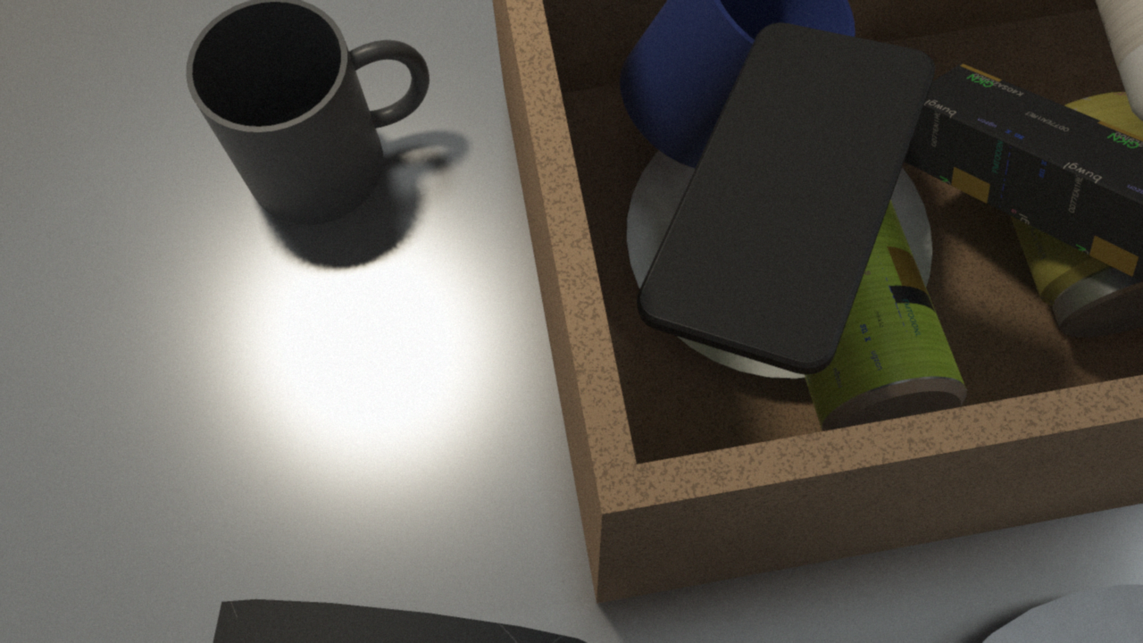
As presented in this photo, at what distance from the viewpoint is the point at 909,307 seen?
0.468m

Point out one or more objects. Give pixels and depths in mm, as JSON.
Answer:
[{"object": "phone", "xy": [788, 197], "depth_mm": 391}]

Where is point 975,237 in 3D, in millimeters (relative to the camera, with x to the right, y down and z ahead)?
(221, -46, 572)

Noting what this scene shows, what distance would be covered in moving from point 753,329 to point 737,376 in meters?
0.181

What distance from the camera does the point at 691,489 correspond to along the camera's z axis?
0.304m

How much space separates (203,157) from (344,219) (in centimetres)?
9.4

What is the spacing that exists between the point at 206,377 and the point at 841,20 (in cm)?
36.5

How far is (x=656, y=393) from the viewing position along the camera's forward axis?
542mm

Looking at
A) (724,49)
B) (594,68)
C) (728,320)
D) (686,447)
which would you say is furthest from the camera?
(594,68)

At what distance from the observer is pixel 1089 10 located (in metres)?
0.626

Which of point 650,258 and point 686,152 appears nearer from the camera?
point 686,152

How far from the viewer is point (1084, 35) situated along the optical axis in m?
0.619

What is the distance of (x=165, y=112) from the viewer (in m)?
0.612

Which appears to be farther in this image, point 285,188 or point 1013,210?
point 285,188

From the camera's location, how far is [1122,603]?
48.2cm

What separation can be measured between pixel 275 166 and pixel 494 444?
17.8 cm

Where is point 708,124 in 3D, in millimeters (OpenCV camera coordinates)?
(63, -91, 481)

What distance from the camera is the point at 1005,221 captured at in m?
0.575
